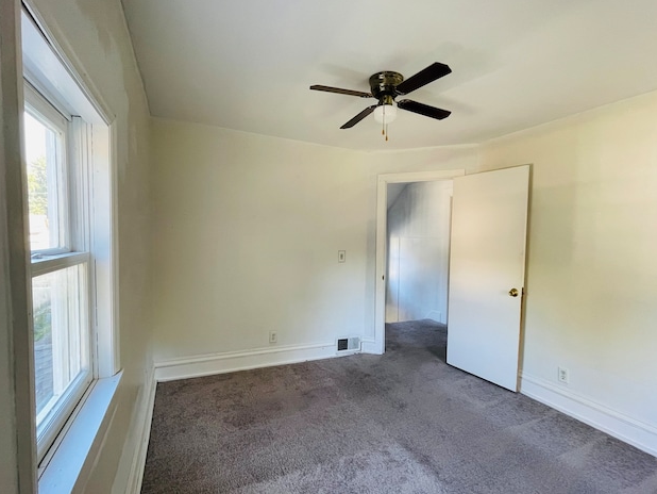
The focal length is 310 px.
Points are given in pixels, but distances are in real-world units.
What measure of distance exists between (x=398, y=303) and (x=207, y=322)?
12.7 ft

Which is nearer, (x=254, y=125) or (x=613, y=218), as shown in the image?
(x=613, y=218)

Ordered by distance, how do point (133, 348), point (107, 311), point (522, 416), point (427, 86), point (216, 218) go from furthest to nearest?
1. point (216, 218)
2. point (522, 416)
3. point (427, 86)
4. point (133, 348)
5. point (107, 311)

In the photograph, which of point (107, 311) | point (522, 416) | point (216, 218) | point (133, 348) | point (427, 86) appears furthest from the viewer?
point (216, 218)

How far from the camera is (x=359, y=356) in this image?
3532mm

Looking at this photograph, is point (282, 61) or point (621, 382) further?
point (621, 382)

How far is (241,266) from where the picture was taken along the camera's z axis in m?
3.11

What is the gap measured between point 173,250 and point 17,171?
2489 mm

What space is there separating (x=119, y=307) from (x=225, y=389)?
1684 mm

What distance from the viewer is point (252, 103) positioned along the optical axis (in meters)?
2.38

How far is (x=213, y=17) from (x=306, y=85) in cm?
73

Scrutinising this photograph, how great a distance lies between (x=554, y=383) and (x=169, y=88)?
372 cm

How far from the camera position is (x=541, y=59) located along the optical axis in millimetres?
1726

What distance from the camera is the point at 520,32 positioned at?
1.51 metres

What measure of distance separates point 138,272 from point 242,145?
1.62 m

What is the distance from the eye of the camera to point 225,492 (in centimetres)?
165

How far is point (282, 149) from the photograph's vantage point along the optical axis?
3224 millimetres

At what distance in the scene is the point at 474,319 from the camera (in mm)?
3105

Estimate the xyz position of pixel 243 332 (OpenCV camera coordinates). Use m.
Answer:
(-0.84, 0.86, 3.13)

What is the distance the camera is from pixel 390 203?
6.02m

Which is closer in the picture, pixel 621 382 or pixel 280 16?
pixel 280 16

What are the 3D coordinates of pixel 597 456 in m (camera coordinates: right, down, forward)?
(1.72, 1.33, 2.00)

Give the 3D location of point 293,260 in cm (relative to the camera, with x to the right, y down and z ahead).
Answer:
(-37, 14, 332)
